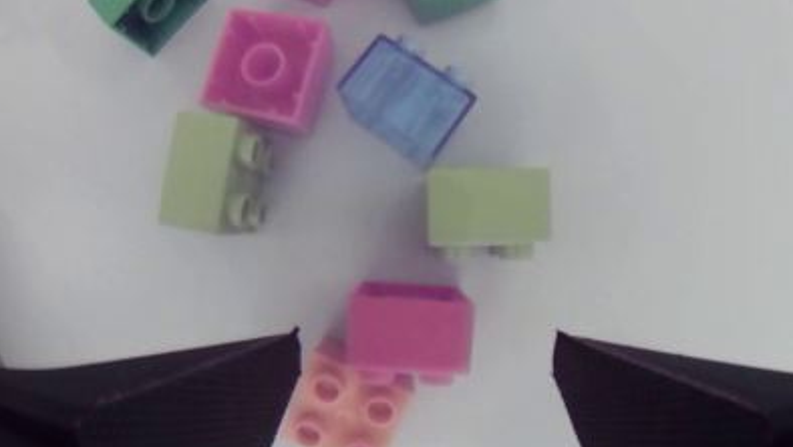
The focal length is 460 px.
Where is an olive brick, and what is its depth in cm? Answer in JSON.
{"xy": [488, 208], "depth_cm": 11.3}
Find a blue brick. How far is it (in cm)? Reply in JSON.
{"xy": [407, 99], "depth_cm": 11.4}
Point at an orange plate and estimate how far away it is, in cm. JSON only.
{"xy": [345, 415], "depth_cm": 12.2}
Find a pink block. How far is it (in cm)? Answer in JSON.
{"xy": [409, 325], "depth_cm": 11.1}
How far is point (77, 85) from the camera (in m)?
0.135
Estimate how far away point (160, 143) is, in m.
0.138
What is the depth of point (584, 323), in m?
0.146
